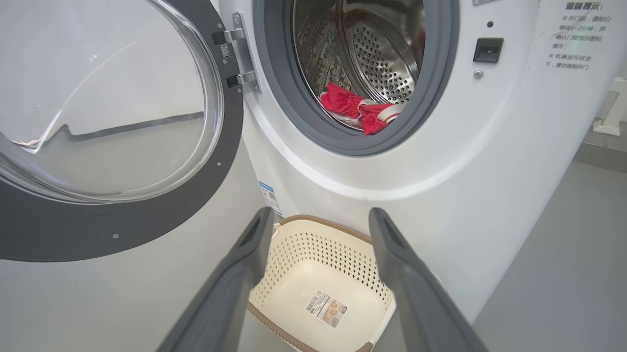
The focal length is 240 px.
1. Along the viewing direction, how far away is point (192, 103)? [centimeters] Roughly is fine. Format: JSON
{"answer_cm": 42}
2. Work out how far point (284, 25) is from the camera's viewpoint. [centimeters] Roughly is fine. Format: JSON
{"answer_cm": 41}
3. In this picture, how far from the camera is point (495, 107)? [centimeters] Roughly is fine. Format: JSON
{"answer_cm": 22}
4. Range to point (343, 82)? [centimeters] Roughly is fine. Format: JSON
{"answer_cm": 58}
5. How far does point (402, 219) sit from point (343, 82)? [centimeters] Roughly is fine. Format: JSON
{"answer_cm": 37}
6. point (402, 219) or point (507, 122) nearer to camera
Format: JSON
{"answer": "point (507, 122)"}
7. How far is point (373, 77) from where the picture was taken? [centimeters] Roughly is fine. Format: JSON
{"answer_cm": 58}
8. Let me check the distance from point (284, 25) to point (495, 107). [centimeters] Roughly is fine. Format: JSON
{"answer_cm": 35}
